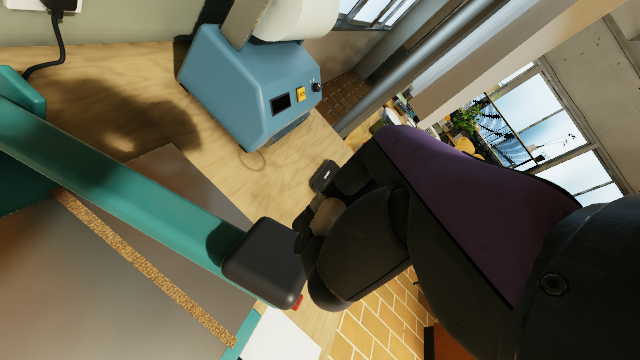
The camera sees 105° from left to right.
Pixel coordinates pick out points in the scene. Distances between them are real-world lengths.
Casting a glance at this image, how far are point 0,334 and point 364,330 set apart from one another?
5.959 ft

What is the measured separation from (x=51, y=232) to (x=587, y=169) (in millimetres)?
6969

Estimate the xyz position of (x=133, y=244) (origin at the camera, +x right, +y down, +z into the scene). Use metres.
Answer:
(-0.219, 0.076, 0.291)

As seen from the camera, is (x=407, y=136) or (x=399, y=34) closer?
(x=407, y=136)

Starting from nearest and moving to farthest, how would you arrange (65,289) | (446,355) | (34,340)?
(34,340) → (65,289) → (446,355)

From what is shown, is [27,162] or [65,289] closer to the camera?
[27,162]

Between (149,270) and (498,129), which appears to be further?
(498,129)

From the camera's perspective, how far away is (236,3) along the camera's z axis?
424 mm

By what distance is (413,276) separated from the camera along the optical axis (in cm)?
245.5

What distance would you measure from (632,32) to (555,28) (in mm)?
4982

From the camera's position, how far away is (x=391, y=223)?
8.1cm

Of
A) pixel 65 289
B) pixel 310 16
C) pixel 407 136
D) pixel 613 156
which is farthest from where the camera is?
pixel 613 156

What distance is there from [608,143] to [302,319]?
6490 mm

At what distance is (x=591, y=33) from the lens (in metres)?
3.796

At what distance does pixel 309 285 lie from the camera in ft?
0.340

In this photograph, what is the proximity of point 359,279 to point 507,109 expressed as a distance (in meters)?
5.951

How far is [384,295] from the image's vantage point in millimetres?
2008

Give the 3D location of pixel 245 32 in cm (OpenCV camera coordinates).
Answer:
(-13.3, -26.3, 44.3)

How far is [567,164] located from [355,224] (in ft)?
21.954

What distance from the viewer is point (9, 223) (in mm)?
235

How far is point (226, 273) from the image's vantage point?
0.560 ft

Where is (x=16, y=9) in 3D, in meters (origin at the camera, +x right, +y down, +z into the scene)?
(-0.399, -0.224, 0.326)

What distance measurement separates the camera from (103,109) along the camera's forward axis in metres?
0.399
